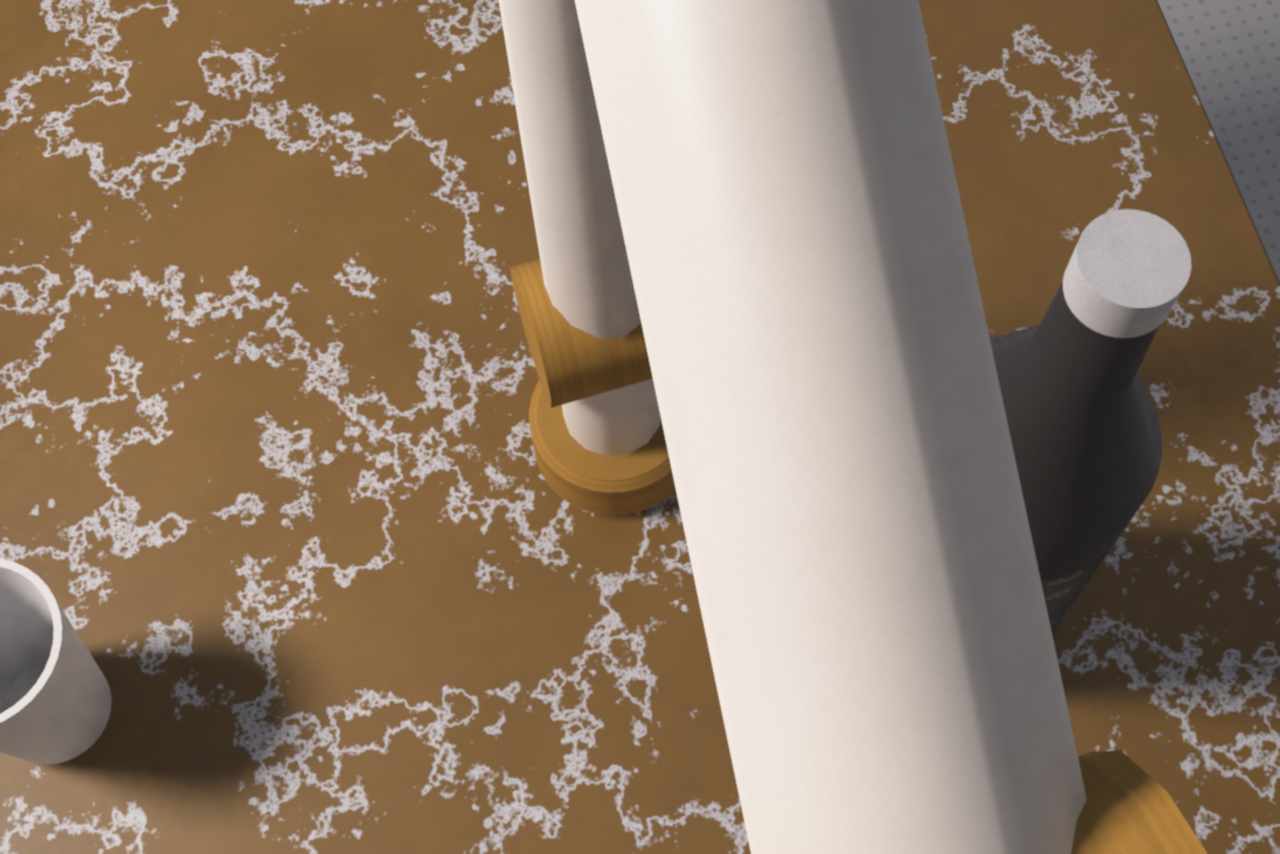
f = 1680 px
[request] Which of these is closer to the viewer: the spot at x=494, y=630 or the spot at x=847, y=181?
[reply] spot at x=847, y=181
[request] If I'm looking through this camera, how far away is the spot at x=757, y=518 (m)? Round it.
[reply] 0.20
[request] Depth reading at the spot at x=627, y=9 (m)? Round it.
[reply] 0.20
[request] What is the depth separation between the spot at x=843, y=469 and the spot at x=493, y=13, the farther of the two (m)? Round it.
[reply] 0.66
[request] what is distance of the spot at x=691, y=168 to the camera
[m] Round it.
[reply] 0.20
